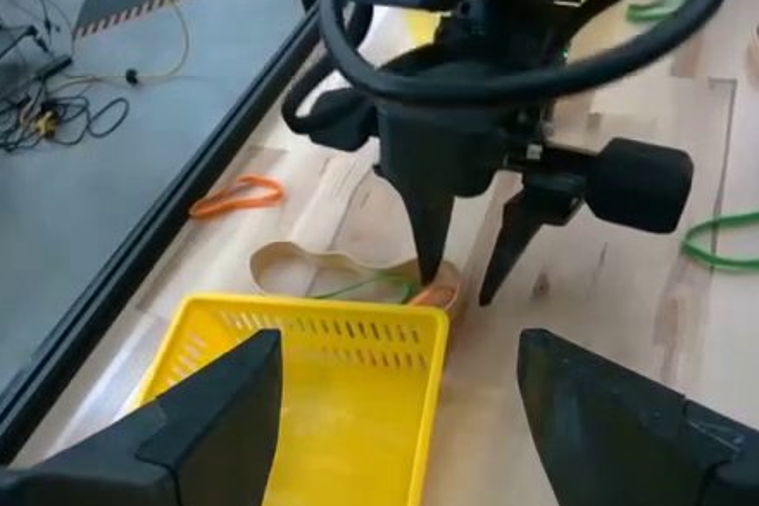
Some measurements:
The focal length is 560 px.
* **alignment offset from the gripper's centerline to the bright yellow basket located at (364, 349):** 4 millimetres left; 97 millimetres down.
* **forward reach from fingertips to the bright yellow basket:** 172 millimetres.
